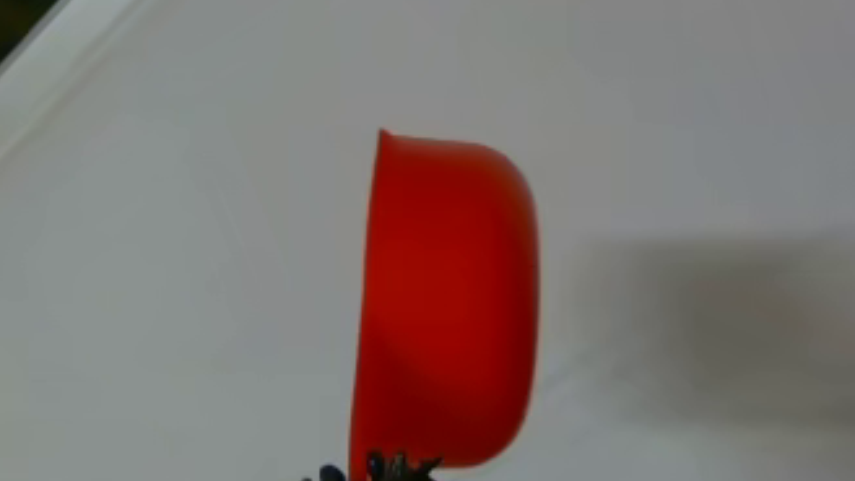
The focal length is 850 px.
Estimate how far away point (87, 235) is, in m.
0.314
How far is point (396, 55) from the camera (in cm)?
27.9
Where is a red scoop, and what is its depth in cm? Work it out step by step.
Location: (450, 284)
Edge pixels: (362, 324), (533, 338)
Span in the image = √((533 - 362)² + (338 - 324)²) = 172 px
Real span ≈ 2.2 cm
Depth = focal length · real span / span in the image = 850 · 2.2 / 172 = 10.9 cm
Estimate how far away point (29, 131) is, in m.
0.303
